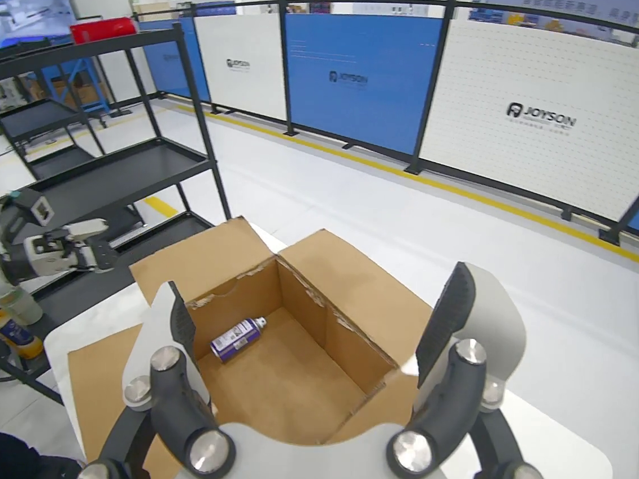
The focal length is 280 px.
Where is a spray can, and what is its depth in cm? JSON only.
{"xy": [243, 334], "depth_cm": 53.1}
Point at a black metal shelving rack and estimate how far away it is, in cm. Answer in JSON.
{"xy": [102, 186], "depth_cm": 75.6}
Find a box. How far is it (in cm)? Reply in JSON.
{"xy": [321, 377], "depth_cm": 51.6}
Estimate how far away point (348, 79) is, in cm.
231.6
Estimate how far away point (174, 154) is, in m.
0.90
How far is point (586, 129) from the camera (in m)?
1.53
